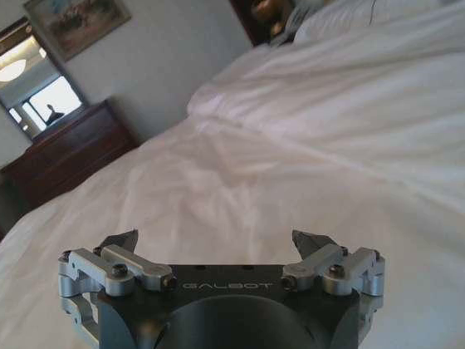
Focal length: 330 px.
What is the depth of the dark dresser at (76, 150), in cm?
299.7
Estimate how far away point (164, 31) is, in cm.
325.7
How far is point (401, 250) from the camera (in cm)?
30.3
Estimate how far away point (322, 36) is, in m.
1.405
